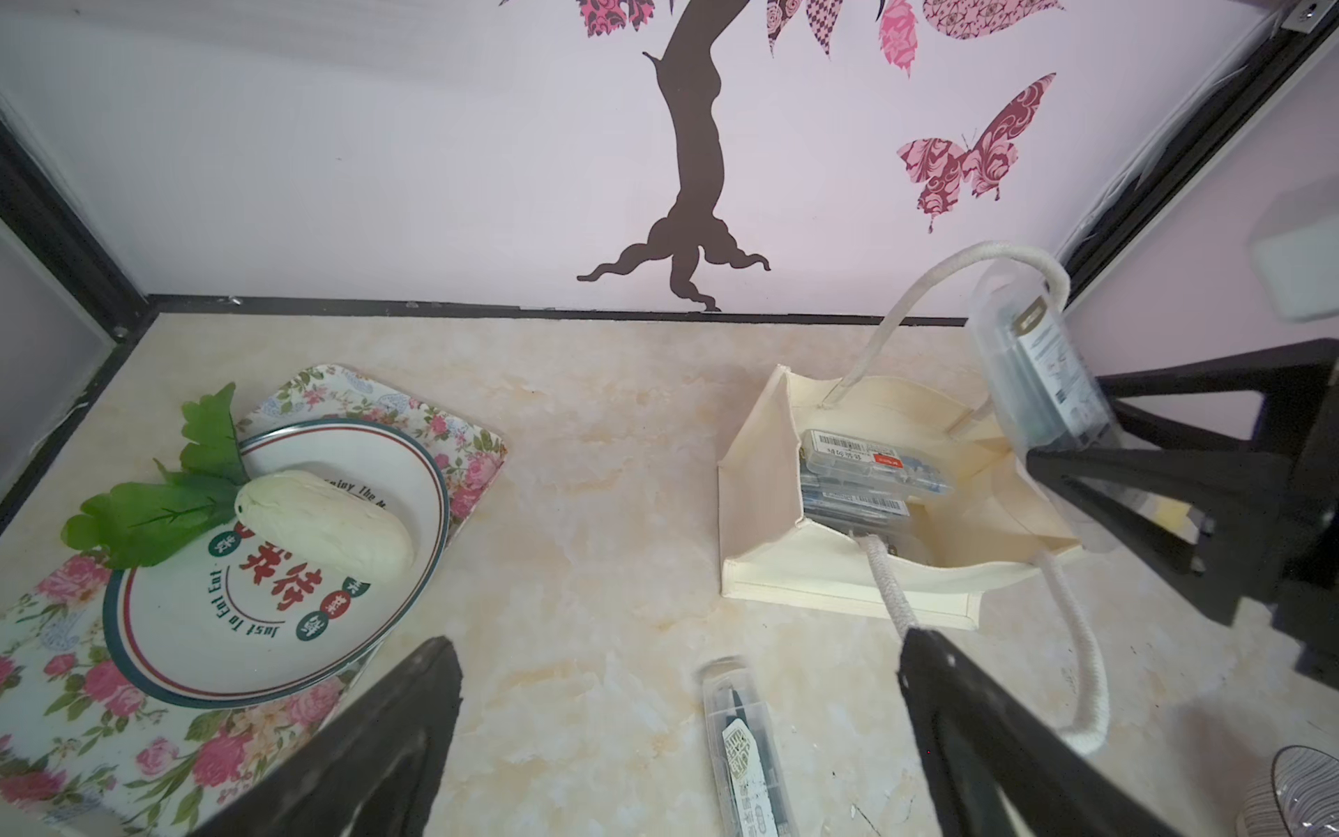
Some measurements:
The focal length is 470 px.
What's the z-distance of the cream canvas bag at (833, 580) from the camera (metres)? Somewhere near 0.374 m.
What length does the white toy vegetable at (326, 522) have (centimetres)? Roughly 12.6 cm at its longest.
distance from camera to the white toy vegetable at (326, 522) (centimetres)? It's about 31.7 cm away.
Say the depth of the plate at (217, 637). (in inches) Somewhere near 12.0 in.
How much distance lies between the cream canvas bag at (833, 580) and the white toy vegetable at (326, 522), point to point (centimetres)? Around 37.2 cm.
